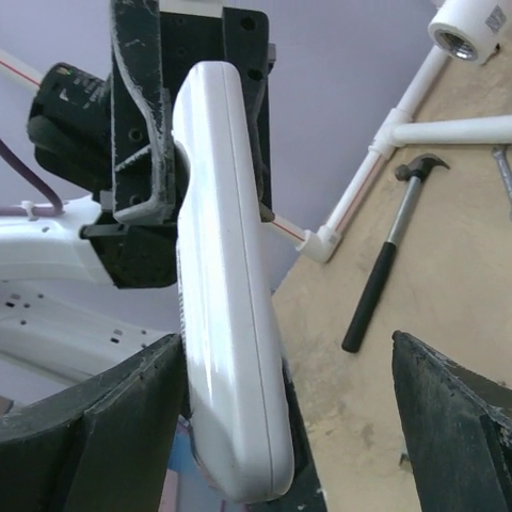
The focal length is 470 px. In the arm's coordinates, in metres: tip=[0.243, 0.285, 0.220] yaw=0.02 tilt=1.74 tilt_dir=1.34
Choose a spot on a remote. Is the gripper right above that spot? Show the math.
Remote: at (222, 268)
Spot straight below the gripper: right of the image
Error right in the image ≈ 0.021 m (measured in the arm's xy plane; from this camera angle, the point appears left of the landing spot)
Error up in the image ≈ -0.015 m
Image right, in the arm's axes = (cos(yaw), sin(yaw)) = (cos(0.02), sin(0.02)) = (1.000, 0.020)
Image up, in the arm's axes = (-sin(yaw), cos(yaw)) = (-0.020, 1.000)
Move = error right * image right + error up * image up = 0.021 * (1.000, 0.020) + (-0.015) * (-0.020, 1.000) = (0.021, -0.015) m
New position = tip + move = (0.243, 0.285) + (0.021, -0.015) = (0.264, 0.270) m
Distance to move = sqrt(0.021^2 + (-0.015)^2) = 0.026 m
Lined up (within 0.02 m)? 0.026 >= 0.02, so no
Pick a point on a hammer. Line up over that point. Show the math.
Hammer: at (388, 257)
Spot straight below the gripper: right of the image
Error right in the image ≈ -0.058 m
Error up in the image ≈ 0.325 m
Image right, in the arm's axes = (cos(yaw), sin(yaw)) = (cos(0.02), sin(0.02)) = (1.000, 0.020)
Image up, in the arm's axes = (-sin(yaw), cos(yaw)) = (-0.020, 1.000)
Move = error right * image right + error up * image up = -0.058 * (1.000, 0.020) + 0.325 * (-0.020, 1.000) = (-0.065, 0.324) m
New position = tip + move = (0.243, 0.285) + (-0.065, 0.324) = (0.178, 0.609) m
Distance to move = sqrt((-0.065)^2 + 0.324^2) = 0.330 m
Already lined up (within 0.02 m)? 0.330 >= 0.02, so no
